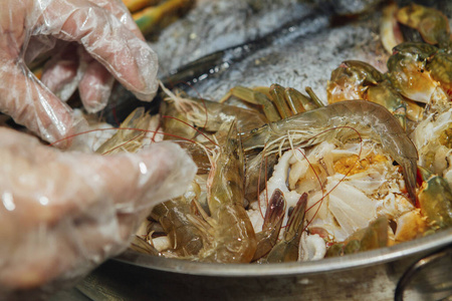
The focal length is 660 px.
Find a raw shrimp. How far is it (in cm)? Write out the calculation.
Location: (340, 118)
Edge pixels: (245, 134), (412, 142)
Size in pixels = sqrt((412 - 245)**2 + (142 - 134)**2) = 167 px
Actual size ~ 10.5 cm
Depth = focal length * actual size / size in pixels = 660 * 10.5 / 167 = 41.5 cm
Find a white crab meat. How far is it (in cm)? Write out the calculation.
Location: (345, 190)
Edge pixels: (274, 174), (419, 214)
Size in pixels = sqrt((419 - 274)**2 + (214 - 174)**2) = 150 px
Actual size ~ 9.0 cm
Depth = focal length * actual size / size in pixels = 660 * 9.0 / 150 = 39.6 cm
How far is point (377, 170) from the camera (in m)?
0.399
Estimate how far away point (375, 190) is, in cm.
39.5
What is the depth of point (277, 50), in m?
0.522
